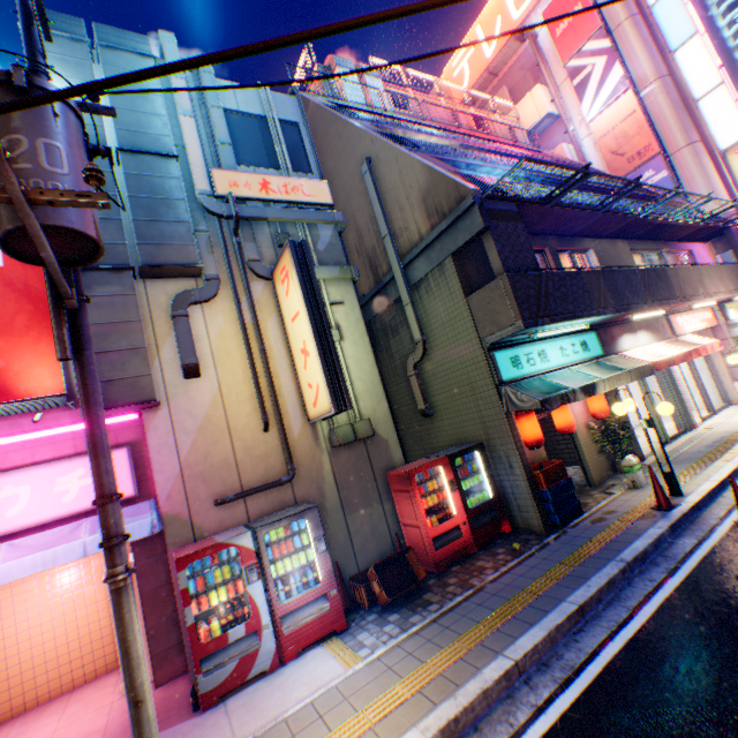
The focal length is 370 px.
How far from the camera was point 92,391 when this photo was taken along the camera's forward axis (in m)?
4.05

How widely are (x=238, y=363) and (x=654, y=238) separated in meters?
16.9

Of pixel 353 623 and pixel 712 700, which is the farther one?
pixel 353 623

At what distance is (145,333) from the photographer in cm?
689

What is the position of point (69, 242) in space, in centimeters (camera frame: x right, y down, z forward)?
(-294, -124, 362)

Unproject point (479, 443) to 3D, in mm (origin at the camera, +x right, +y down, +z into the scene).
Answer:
(2604, 1759, 8727)

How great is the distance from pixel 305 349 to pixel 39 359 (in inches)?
165

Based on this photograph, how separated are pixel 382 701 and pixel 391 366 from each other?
27.4 ft

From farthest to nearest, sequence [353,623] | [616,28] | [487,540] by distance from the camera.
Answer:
1. [616,28]
2. [487,540]
3. [353,623]

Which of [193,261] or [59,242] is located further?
[193,261]

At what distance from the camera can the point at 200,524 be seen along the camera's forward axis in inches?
255

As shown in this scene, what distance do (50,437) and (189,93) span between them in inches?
312

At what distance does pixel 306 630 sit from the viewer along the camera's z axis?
19.5 feet

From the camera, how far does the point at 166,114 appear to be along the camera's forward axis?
7801 mm

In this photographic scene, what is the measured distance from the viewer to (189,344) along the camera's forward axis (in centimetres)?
707

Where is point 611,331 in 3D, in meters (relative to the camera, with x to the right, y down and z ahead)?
(7.39, -1.14, 11.23)

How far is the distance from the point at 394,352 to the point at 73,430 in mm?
7907

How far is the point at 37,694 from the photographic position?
264 inches

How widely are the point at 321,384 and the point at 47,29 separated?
6.34 meters

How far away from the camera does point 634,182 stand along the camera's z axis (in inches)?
372

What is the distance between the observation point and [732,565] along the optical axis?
534 cm

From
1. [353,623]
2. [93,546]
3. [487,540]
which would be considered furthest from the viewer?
[487,540]

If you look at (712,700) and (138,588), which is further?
(138,588)
